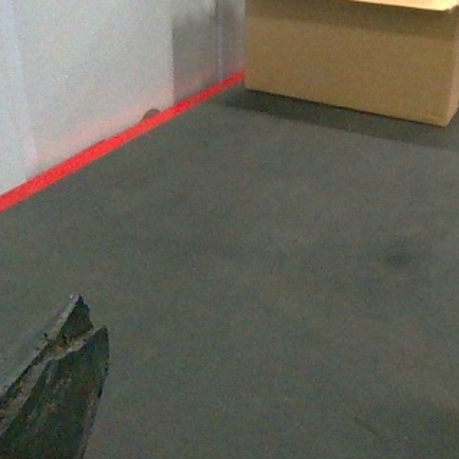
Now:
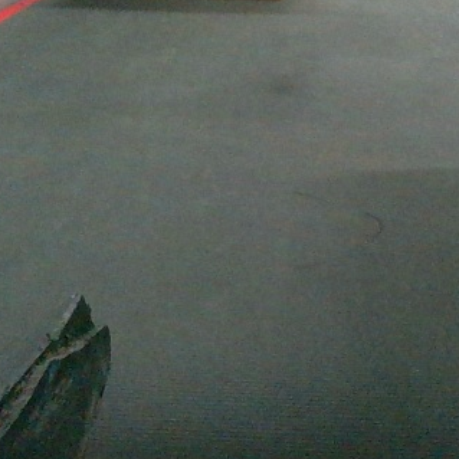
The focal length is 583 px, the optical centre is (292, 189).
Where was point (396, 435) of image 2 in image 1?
out of view
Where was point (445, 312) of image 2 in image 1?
out of view
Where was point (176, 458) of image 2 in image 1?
out of view
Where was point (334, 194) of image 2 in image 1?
[395, 435]
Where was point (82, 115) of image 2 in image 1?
[194, 251]
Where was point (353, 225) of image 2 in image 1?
out of view
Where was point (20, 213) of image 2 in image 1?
hidden
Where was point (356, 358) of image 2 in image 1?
out of view
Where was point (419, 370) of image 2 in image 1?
out of view
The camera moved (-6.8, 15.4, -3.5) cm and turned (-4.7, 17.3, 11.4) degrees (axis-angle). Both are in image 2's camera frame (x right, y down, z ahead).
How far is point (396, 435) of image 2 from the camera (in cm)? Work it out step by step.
In image 1: out of view, so can't triangulate
Depth ~ 33.7 cm
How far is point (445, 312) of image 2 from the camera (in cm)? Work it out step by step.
In image 1: out of view, so can't triangulate
Depth ~ 41.0 cm
